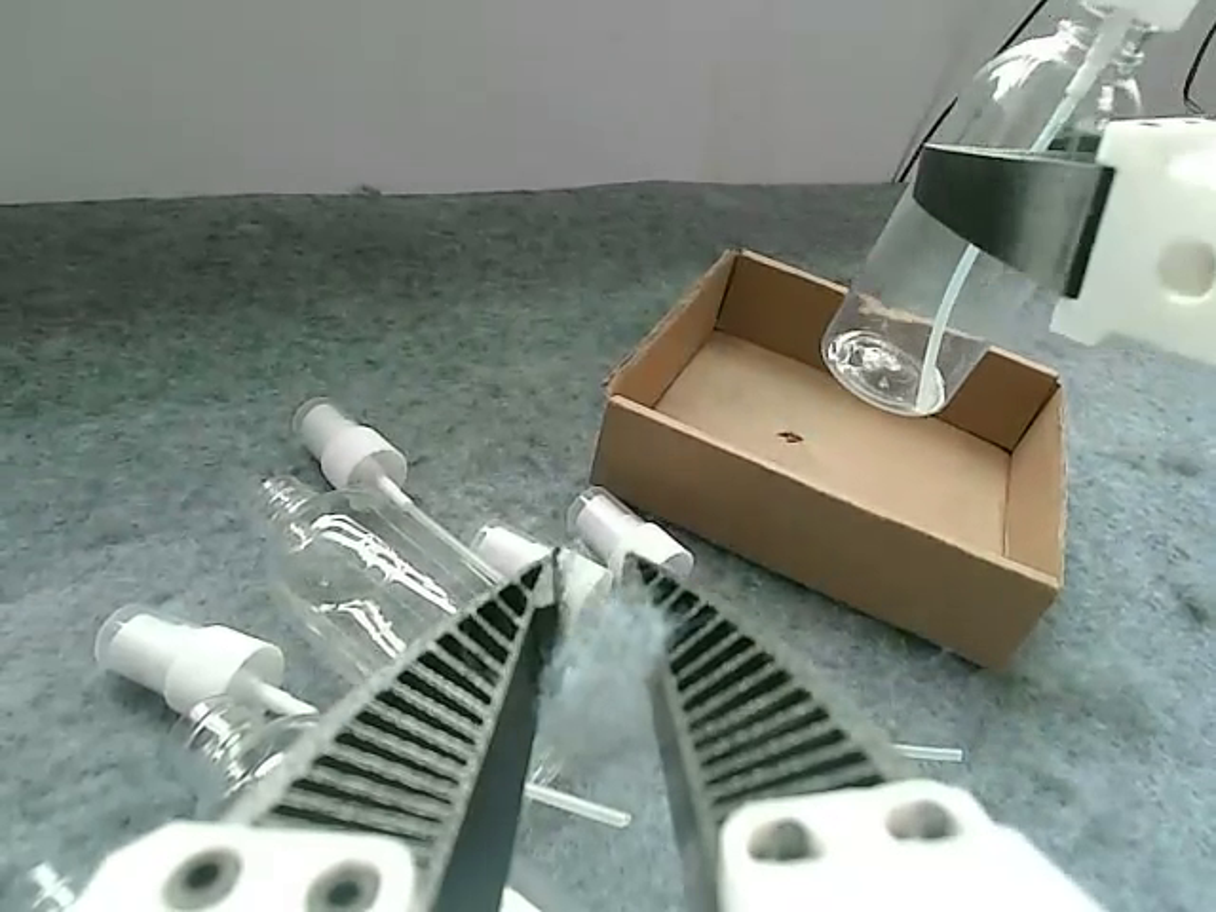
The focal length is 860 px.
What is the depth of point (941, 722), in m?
0.260
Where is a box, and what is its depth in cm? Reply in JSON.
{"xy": [798, 515], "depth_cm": 27.8}
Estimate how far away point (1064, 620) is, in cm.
30.8
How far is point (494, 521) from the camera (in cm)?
28.7
